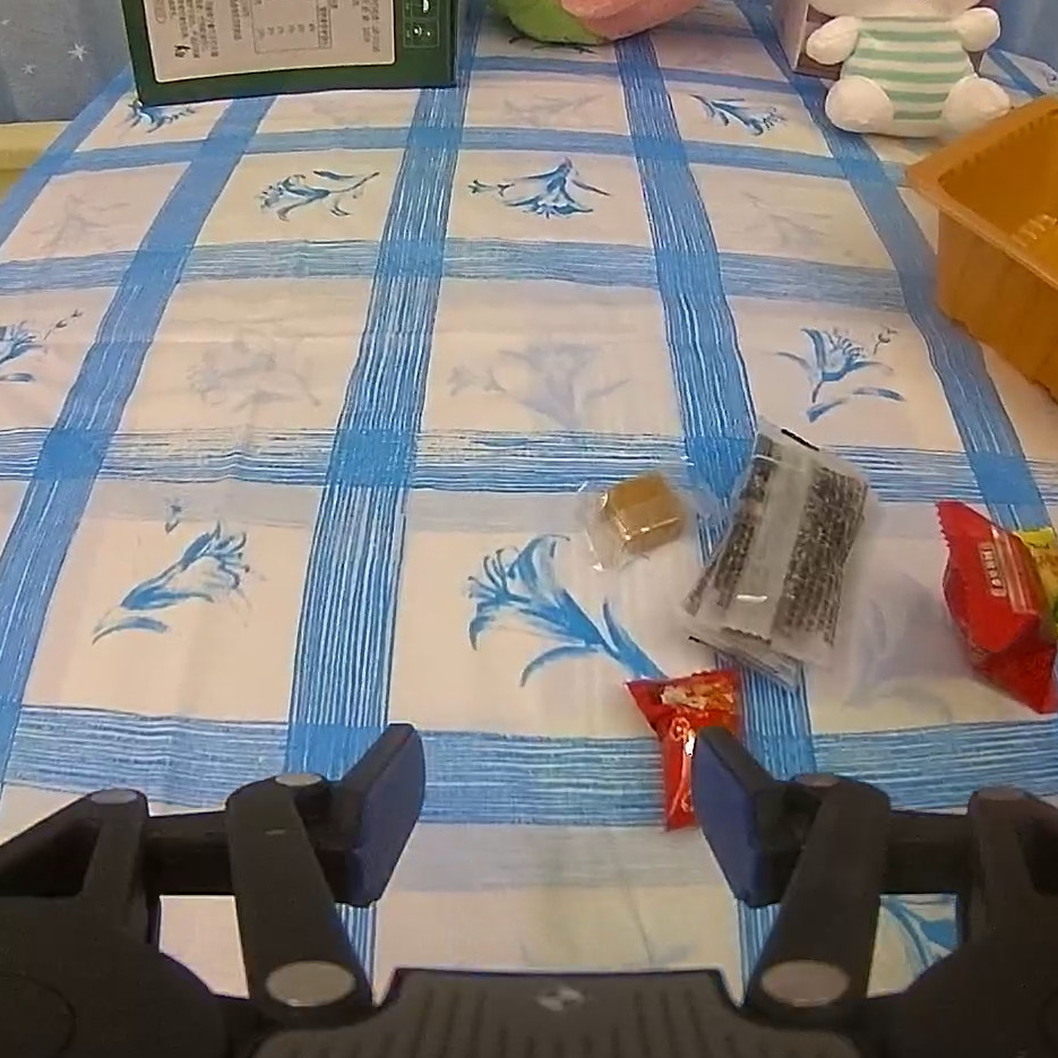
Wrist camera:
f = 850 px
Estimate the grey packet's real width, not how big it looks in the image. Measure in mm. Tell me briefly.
Roughly 41 millimetres.
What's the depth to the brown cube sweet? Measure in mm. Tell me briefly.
Around 260 millimetres.
